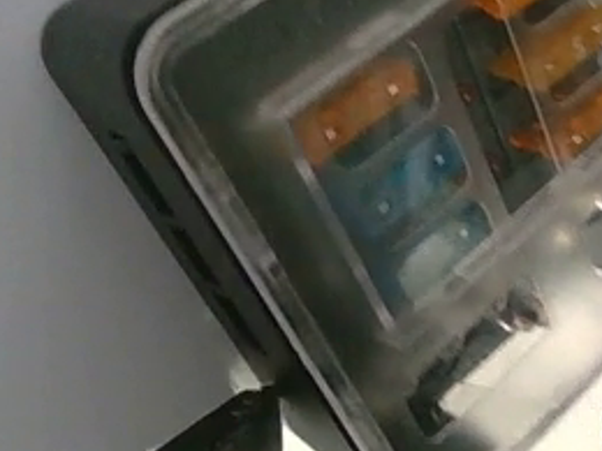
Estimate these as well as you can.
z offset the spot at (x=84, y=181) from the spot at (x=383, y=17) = 2.0 centimetres.
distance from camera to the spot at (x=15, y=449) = 13.9 centimetres.
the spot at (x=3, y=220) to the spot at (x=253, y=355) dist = 4.1 centimetres.
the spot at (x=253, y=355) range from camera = 14.3 centimetres.
